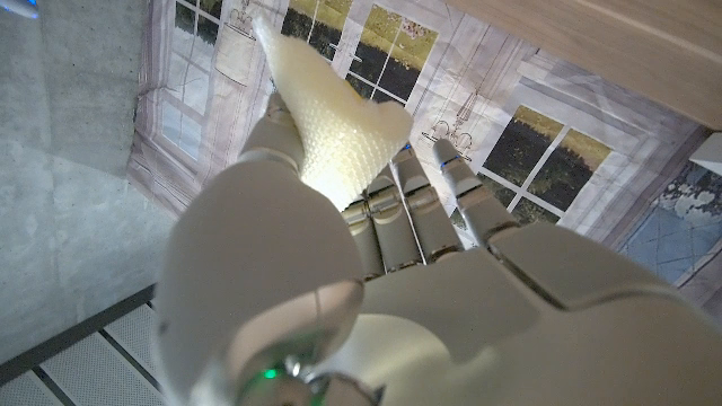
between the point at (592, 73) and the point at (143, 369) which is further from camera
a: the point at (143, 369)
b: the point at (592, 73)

a

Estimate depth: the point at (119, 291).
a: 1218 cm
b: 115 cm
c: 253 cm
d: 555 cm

b

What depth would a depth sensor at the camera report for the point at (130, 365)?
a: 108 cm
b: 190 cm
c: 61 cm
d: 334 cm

a

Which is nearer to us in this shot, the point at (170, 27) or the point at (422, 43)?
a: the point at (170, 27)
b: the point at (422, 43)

b

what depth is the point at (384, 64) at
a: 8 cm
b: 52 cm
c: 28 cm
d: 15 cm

b

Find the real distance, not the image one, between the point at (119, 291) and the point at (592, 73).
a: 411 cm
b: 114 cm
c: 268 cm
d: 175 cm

d

